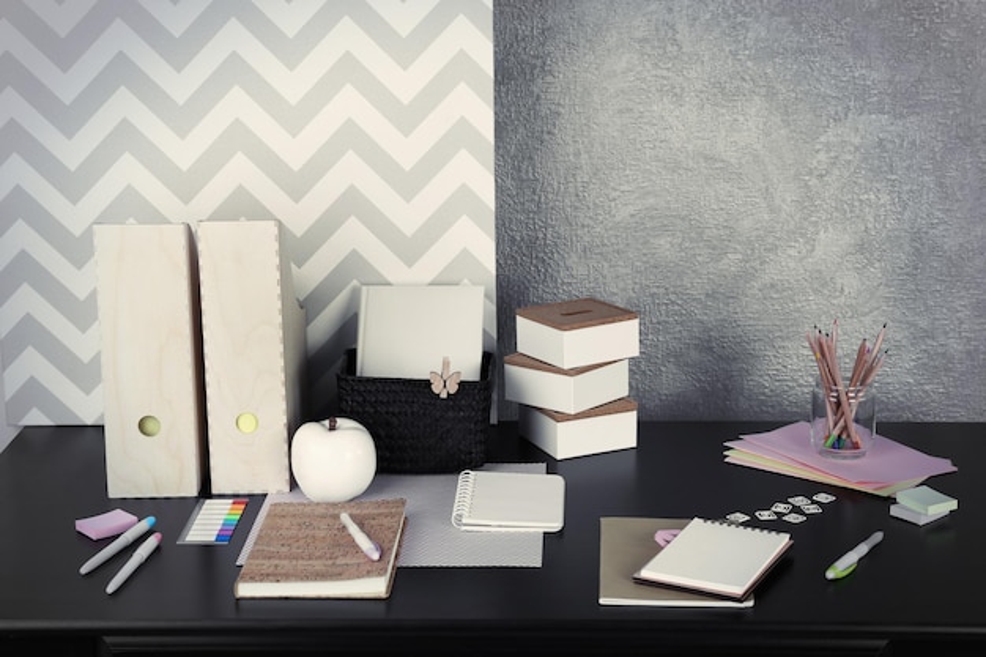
gripper aperture needed for the white ceramic apple?
0.3 feet.
I'm curious how long the white box with brown lid @ column 577, row 333 is.
0.5 feet.
What's the real length of the black woven basket, longest dimension?
0.6 feet.
Estimate the actual length of the glass jar with pencils @ column 845, row 396.
0.5 feet.
